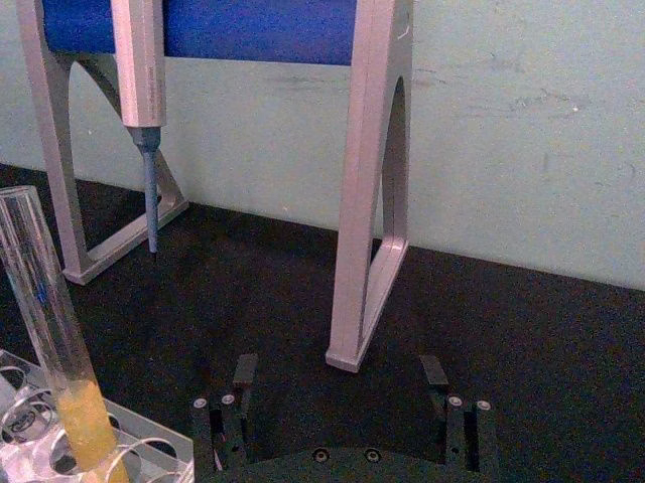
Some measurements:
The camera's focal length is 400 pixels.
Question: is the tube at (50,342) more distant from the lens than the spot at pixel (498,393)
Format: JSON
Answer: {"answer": false}

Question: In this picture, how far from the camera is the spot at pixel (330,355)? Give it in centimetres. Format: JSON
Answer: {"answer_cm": 29.7}

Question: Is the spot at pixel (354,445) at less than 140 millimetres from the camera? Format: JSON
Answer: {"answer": false}

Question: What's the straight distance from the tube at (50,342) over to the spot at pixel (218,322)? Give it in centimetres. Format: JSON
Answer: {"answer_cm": 18.4}

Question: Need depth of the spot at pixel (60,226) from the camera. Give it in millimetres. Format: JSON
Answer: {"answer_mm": 369}

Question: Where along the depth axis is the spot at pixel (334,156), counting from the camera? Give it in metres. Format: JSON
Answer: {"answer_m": 0.411}

